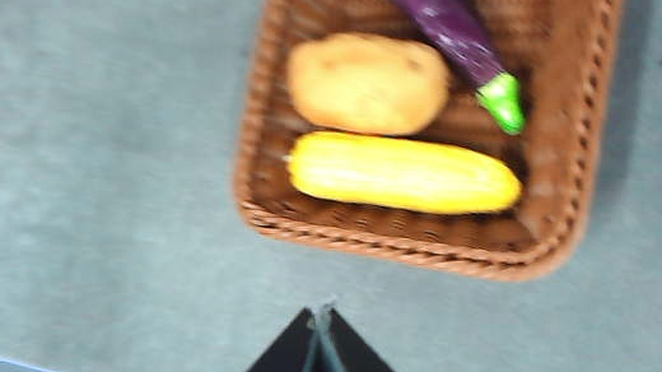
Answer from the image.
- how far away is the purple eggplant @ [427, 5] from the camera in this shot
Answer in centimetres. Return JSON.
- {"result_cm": 33.5}
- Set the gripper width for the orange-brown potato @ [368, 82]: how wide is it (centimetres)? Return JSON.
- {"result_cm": 5.6}
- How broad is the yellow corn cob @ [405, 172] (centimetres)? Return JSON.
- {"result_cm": 4.0}
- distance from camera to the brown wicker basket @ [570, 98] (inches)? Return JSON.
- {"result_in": 11.6}
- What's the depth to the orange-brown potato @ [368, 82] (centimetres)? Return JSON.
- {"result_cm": 31.8}
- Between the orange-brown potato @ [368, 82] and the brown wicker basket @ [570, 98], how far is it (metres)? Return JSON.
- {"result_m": 0.105}
